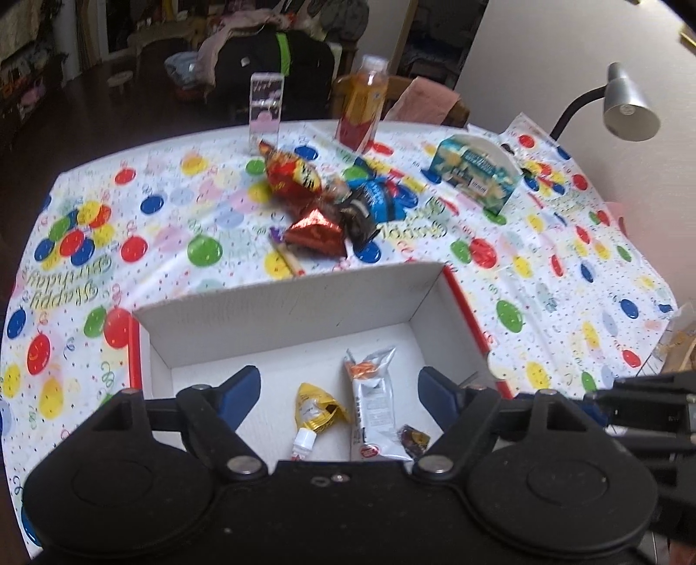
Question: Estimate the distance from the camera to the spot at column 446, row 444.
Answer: 2.6in.

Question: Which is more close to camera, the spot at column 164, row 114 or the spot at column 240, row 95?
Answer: The spot at column 240, row 95.

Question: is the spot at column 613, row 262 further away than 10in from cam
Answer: Yes.

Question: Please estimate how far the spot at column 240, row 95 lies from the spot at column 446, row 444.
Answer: 79.9in.

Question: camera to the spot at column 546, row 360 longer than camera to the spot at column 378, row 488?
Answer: Yes.

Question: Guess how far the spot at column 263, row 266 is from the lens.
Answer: 15.2in.

